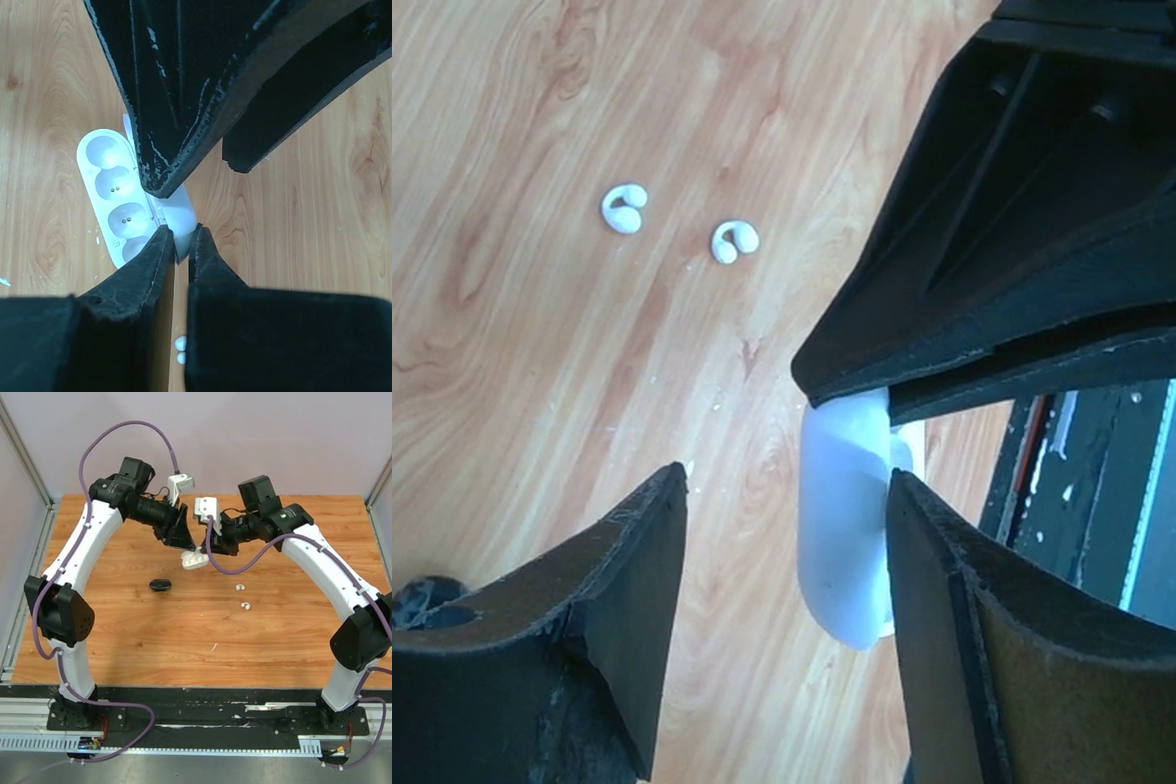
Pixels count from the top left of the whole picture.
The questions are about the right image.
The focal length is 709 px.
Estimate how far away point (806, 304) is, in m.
0.45
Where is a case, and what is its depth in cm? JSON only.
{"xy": [842, 531], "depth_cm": 14.9}
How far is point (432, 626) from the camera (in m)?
0.07
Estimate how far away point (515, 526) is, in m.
0.36
